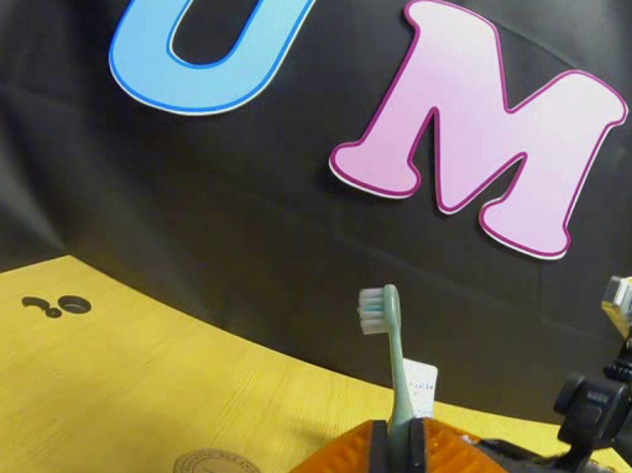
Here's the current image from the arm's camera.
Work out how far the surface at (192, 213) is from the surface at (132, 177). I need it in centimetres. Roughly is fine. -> 12 cm
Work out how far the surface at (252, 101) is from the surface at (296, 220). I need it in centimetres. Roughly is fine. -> 19 cm
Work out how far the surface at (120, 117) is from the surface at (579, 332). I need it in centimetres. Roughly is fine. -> 81 cm
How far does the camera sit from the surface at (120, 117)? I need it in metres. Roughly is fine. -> 0.51 m
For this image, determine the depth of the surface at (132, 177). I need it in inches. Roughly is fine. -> 21 in
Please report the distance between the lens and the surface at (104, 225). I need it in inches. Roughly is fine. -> 23 in
